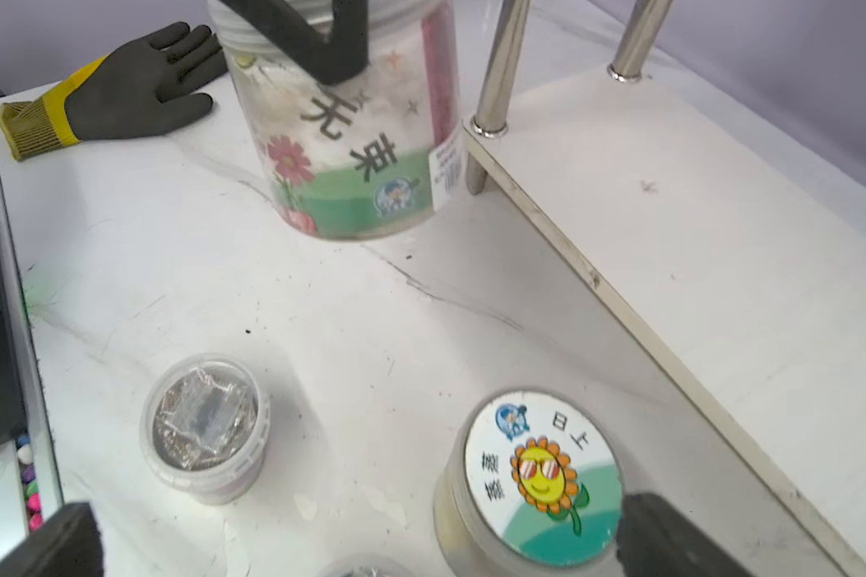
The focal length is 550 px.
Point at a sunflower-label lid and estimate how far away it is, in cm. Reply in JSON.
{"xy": [544, 479], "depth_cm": 26.7}
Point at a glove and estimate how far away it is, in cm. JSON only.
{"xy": [127, 95], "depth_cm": 54.0}
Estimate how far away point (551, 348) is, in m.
0.41
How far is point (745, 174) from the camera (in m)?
0.43
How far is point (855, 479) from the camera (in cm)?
29.2
